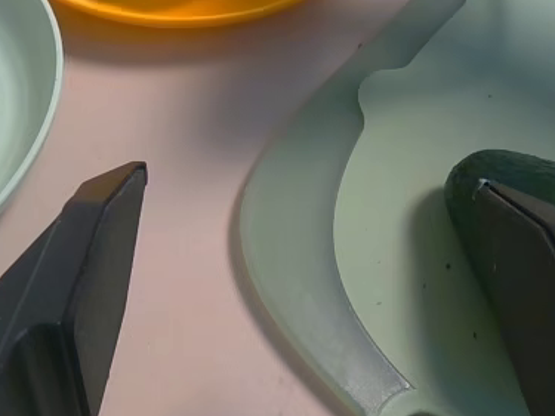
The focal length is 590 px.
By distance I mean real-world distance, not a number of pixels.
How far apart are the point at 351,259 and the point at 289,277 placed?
0.023m

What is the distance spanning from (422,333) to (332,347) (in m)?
0.030

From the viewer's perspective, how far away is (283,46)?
26.0cm

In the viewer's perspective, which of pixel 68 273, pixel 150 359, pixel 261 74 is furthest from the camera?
pixel 261 74

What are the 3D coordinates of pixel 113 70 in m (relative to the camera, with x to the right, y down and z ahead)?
(-0.072, -0.060, 0.248)

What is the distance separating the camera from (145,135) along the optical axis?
23.1 centimetres

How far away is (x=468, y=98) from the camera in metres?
0.248

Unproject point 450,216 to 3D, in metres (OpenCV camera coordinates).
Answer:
(0.060, 0.003, 0.203)

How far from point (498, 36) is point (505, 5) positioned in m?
0.024

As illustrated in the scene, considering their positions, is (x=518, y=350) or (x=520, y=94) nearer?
(x=518, y=350)

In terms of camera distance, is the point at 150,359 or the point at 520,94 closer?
the point at 150,359

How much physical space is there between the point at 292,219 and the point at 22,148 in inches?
4.08

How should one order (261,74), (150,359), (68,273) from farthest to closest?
1. (261,74)
2. (150,359)
3. (68,273)

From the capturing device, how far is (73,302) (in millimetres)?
82

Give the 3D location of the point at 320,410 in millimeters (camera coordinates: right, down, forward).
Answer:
(13, 61, 182)

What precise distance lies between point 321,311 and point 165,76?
122 millimetres

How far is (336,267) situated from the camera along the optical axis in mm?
205

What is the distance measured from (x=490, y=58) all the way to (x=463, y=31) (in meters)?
0.019

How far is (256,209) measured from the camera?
0.216 meters

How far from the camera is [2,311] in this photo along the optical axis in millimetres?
80

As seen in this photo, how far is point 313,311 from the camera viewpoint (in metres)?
0.197

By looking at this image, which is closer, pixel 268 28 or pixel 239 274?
pixel 239 274

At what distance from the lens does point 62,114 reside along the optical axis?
235mm
